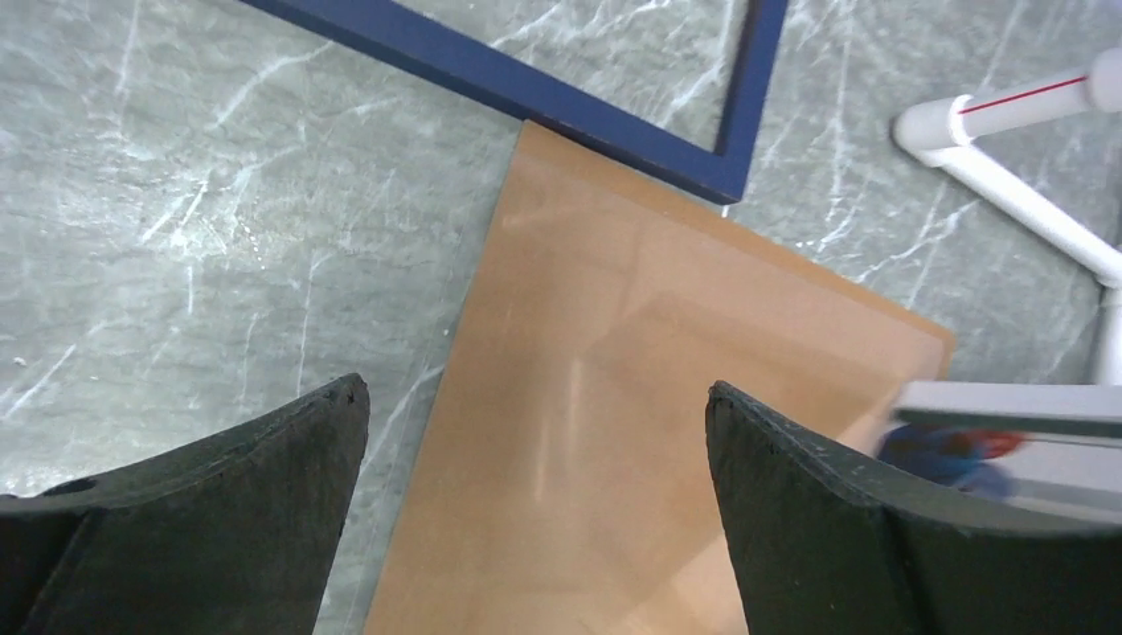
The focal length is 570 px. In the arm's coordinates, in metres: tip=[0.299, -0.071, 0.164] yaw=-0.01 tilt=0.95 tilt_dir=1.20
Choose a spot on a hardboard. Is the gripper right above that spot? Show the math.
Hardboard: at (637, 303)
Going straight down, the gripper lands at: (410, 348)
Offset right in the image ~ 0.132 m
Offset up in the image ~ 0.024 m
Image right, in the arm's axes = (cos(yaw), sin(yaw)) = (cos(-0.01), sin(-0.01)) = (1.000, -0.010)
Image up, in the arm's axes = (-sin(yaw), cos(yaw)) = (0.010, 1.000)
Move = offset right * image right + offset up * image up = 0.132 * (1.000, -0.010) + 0.024 * (0.010, 1.000) = (0.132, 0.023) m
Target = tip + move = (0.299, -0.071) + (0.132, 0.023) = (0.431, -0.048) m
Length of the move = sqrt(0.132**2 + 0.023**2) = 0.134 m
Lined up (within 0.02 m)? 0.134 >= 0.02, so no
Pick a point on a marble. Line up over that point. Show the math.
Marble: at (250, 181)
Going straight down, the gripper lands at: (410, 348)
Offset right in the image ~ -0.071 m
Offset up in the image ~ 0.075 m
Image right, in the arm's axes = (cos(yaw), sin(yaw)) = (cos(-0.01), sin(-0.01)) = (1.000, -0.010)
Image up, in the arm's axes = (-sin(yaw), cos(yaw)) = (0.010, 1.000)
Move = offset right * image right + offset up * image up = -0.071 * (1.000, -0.010) + 0.075 * (0.010, 1.000) = (-0.070, 0.076) m
Target = tip + move = (0.299, -0.071) + (-0.070, 0.076) = (0.229, 0.005) m
Length of the move = sqrt((-0.070)**2 + 0.076**2) = 0.103 m
Lined up before moving (within 0.02 m)? 0.103 >= 0.02, so no
